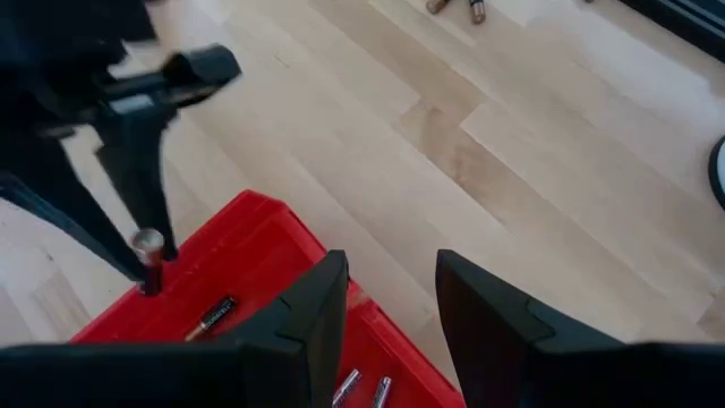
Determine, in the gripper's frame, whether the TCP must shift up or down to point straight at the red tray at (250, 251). down
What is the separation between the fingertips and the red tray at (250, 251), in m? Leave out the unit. 0.227
